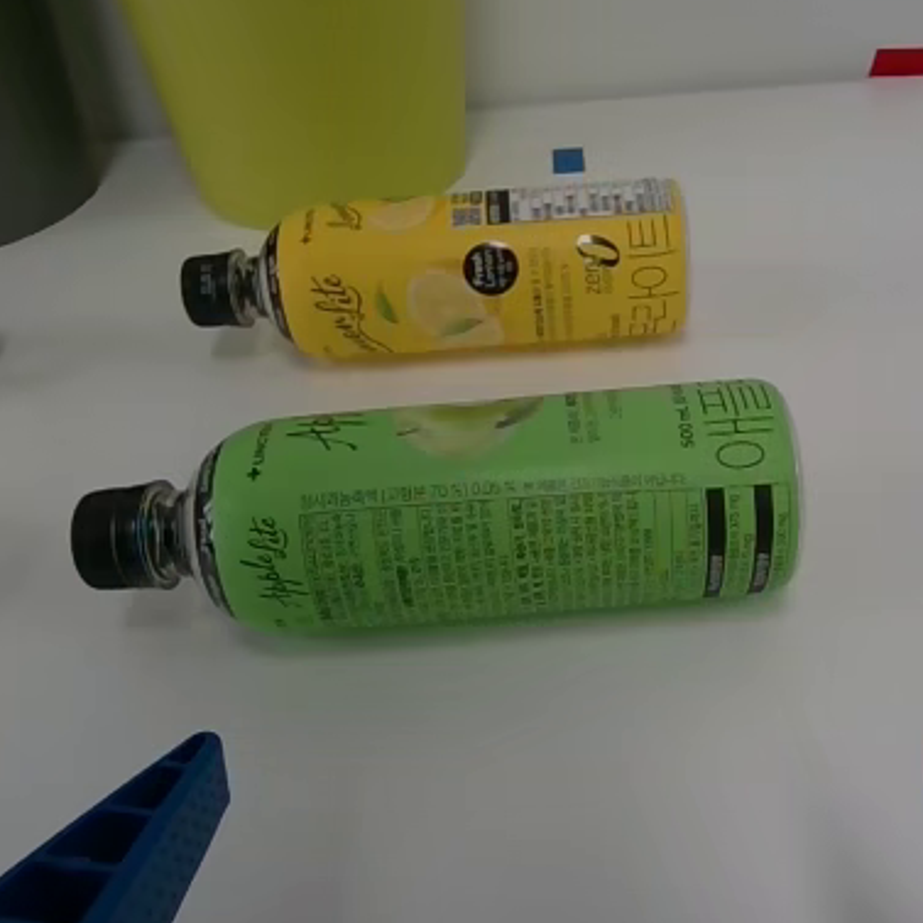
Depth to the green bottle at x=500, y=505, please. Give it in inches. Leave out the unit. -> 10.0
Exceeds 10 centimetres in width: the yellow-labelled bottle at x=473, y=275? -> no
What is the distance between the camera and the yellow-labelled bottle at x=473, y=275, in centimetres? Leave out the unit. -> 37.1
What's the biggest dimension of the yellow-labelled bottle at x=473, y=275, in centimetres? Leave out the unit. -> 20.2
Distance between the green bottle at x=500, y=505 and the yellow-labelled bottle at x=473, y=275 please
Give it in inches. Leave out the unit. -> 5.8
